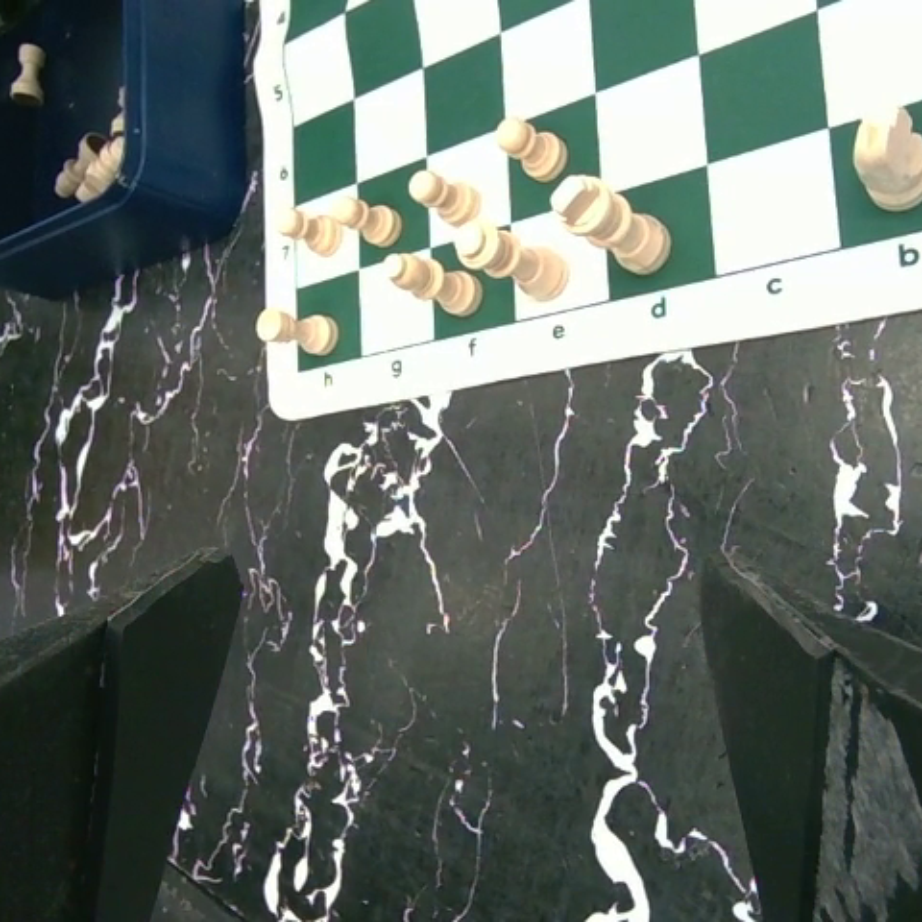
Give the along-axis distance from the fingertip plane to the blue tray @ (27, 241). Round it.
about 26 centimeters
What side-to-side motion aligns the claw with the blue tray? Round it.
22 centimeters to the left
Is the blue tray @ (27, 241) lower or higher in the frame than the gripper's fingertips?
higher
